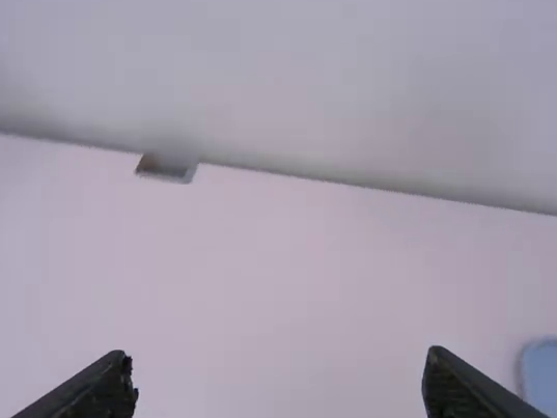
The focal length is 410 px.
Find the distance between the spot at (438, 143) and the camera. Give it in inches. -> Its depth is about 16.0in.
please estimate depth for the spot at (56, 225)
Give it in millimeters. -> I'd say 408mm.
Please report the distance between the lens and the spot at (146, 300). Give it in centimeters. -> That's 36.4cm.
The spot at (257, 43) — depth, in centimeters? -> About 35.3cm.
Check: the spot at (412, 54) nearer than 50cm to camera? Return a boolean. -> True
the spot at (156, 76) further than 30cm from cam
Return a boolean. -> True
